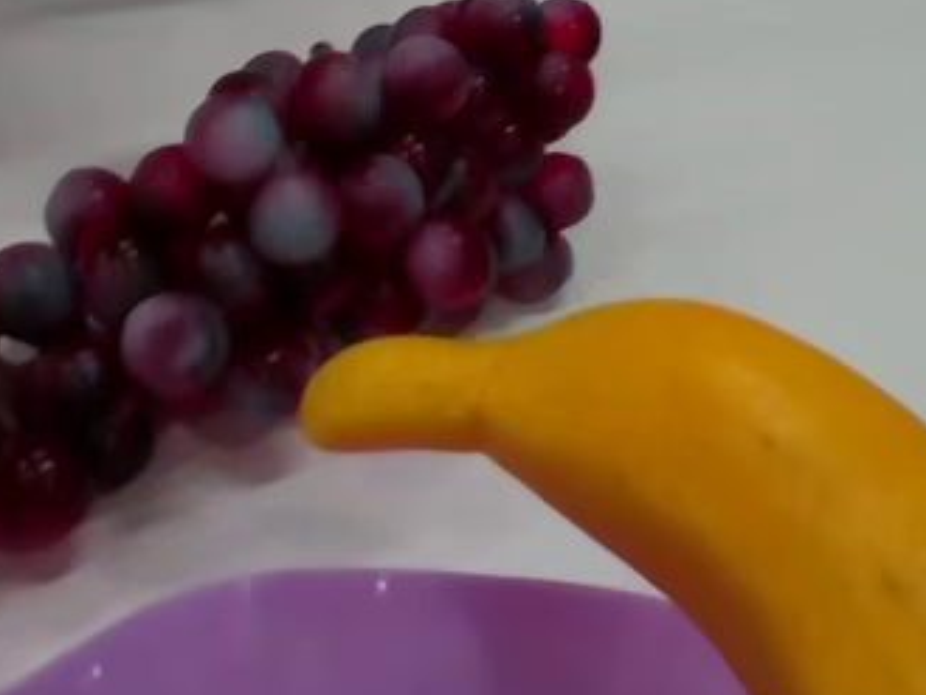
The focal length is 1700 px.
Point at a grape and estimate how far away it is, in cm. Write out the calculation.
Location: (175, 339)
Opposite edges: (122, 346), (229, 346)
Apparent size = 229 - 122 = 107 px
Actual size: about 1.9 cm
Distance from the camera = focal length * actual size / apparent size = 1700 * 1.9 / 107 = 30.2 cm
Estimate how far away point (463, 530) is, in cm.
34.6
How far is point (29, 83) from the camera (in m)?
0.432
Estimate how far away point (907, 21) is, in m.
0.574
